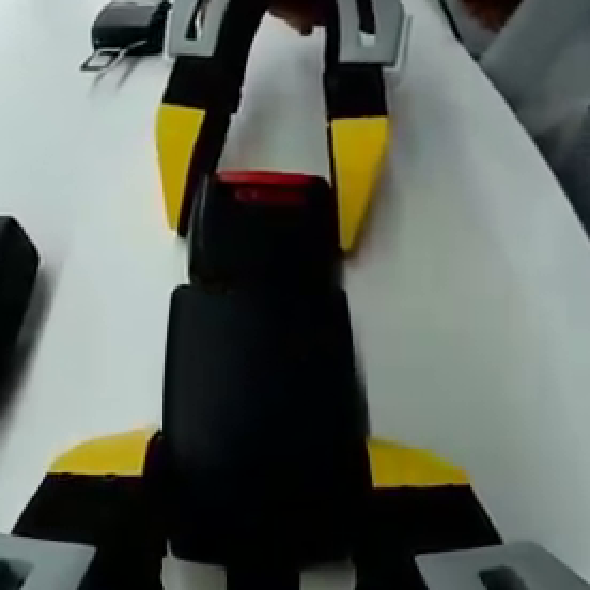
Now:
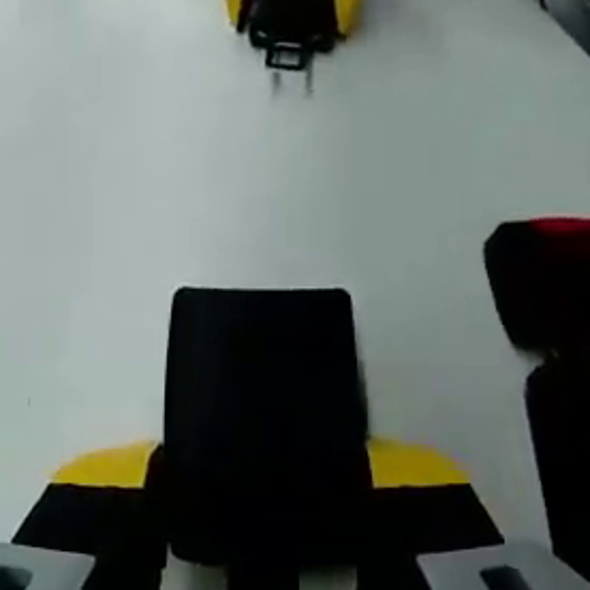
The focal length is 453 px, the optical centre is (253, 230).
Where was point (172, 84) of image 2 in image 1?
[24, 81]
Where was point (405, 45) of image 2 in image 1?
hidden
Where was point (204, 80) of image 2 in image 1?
[48, 77]
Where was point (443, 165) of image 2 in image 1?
hidden
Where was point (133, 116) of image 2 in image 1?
out of view
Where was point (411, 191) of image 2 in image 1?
hidden
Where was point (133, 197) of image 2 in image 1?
out of view
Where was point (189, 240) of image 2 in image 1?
out of view
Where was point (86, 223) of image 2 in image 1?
out of view
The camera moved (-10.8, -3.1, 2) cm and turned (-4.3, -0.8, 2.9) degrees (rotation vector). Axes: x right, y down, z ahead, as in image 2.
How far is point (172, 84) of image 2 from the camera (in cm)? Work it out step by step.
Same point in image 1: (24, 81)
Lens distortion: too large to triangulate
Depth by eye ~ 23.3 cm
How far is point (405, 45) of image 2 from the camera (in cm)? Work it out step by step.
Same point in image 1: hidden, so can't triangulate
Depth by eye ~ 25.7 cm
